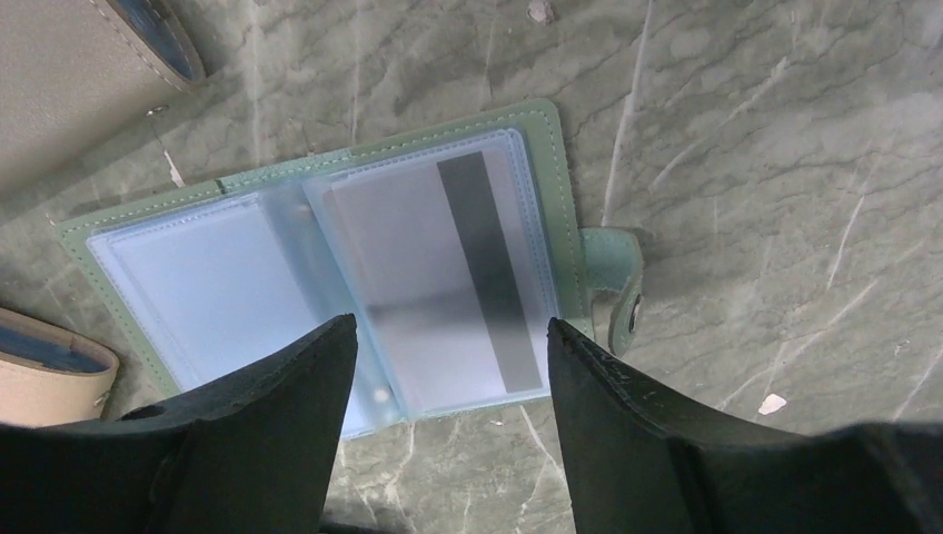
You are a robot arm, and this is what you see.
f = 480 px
> Image-space vertical direction needed to move the sage-green square bifold card holder near column 410, row 233 onto the leather wallet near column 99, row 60: up or down?
A. down
B. up
B.
> What's the horizontal direction, as seen in this image, that the leather wallet should be moved to line up with the gripper?
A. right
B. left
A.
> Could you check if the sage-green square bifold card holder near column 410, row 233 is to the left or right of the leather wallet in this image?
A. left
B. right
B.
